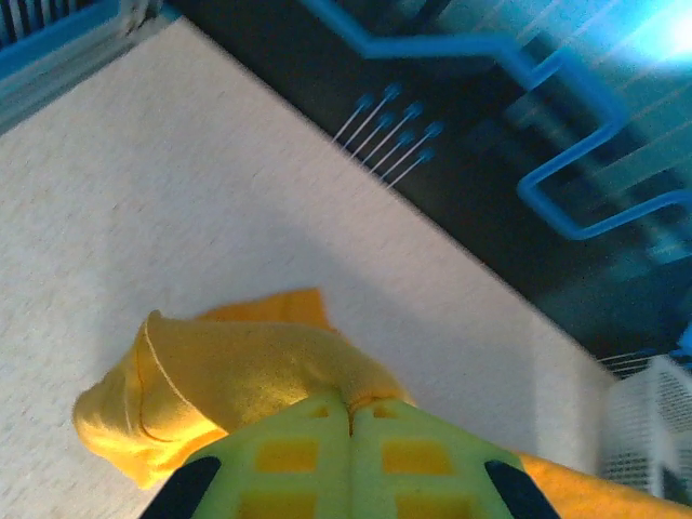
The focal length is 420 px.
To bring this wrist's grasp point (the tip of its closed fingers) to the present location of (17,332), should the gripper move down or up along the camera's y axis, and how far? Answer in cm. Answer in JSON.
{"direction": "down", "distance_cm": 3.0}

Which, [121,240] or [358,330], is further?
[358,330]

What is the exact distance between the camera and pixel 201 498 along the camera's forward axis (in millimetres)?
54

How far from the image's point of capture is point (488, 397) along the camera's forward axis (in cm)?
60.0

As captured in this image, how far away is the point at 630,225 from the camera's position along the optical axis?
53.8 cm

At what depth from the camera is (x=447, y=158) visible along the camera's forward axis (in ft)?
1.891

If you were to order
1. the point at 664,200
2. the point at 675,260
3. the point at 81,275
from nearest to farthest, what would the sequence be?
1. the point at 81,275
2. the point at 664,200
3. the point at 675,260

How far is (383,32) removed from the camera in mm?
486

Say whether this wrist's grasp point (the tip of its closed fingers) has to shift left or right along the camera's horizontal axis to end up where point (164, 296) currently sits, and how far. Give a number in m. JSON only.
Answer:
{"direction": "left", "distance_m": 0.188}

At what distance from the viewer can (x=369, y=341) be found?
53.5 cm

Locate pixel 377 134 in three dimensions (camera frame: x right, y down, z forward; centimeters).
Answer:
(4.5, -17.5, 59.3)

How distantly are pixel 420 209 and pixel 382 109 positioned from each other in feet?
0.567

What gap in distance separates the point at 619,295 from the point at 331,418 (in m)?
0.693

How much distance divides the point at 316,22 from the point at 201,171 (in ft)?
0.750

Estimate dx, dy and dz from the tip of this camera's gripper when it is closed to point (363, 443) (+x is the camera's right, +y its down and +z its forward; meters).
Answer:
(0.002, -0.005, -0.026)

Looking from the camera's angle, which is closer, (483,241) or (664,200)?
(664,200)

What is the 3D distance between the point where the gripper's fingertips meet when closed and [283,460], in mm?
26

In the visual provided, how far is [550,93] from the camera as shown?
46.2cm

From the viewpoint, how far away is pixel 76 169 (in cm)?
43.2

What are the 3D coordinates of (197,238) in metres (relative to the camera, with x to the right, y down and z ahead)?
(-0.166, -0.023, 0.470)

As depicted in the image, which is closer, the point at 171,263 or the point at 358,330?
the point at 171,263

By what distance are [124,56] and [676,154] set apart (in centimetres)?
64.5

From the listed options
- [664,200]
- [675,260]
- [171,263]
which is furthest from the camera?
[675,260]

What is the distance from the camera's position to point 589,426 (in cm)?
68.5

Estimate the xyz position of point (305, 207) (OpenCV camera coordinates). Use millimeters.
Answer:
(-54, -69, 559)

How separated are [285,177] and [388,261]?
0.183 meters

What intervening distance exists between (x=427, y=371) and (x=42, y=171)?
1.635 feet
